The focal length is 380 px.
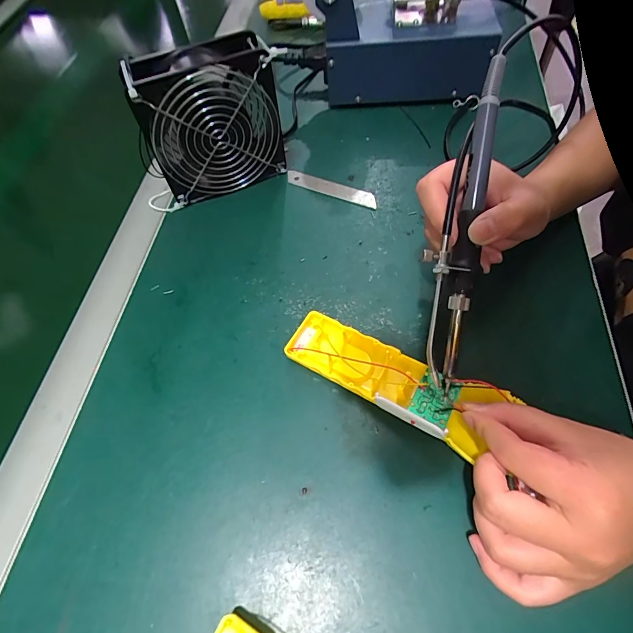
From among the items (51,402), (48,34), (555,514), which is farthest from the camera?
(48,34)

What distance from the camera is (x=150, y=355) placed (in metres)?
0.31

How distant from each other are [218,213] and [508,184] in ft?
0.89

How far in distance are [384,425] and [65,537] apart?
0.744ft

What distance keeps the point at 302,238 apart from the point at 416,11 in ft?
0.90

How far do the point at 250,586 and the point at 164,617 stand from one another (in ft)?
0.17

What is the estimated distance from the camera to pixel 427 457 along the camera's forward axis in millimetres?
260

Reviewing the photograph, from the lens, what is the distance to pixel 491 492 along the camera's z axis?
19.3 centimetres

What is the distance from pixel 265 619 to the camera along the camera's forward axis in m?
0.22

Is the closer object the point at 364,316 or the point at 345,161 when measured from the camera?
the point at 364,316

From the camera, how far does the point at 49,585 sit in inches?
9.39

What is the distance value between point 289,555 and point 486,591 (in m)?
0.12

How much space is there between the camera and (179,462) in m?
0.27

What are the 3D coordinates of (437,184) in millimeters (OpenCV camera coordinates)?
(78, -85, 243)

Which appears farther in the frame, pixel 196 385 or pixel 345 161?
pixel 345 161

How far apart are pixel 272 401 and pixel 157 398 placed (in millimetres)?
91

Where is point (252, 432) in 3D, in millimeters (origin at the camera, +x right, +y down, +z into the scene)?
(-47, 85, 278)

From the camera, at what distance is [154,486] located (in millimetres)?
264

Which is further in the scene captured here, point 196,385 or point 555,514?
point 196,385

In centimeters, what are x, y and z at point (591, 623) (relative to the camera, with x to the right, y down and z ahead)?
(15.3, 17.1, 21.1)

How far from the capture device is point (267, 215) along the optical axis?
38.6cm

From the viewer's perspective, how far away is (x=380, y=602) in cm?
22.5

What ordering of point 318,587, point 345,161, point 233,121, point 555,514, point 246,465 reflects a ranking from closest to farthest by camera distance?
1. point 555,514
2. point 318,587
3. point 246,465
4. point 233,121
5. point 345,161
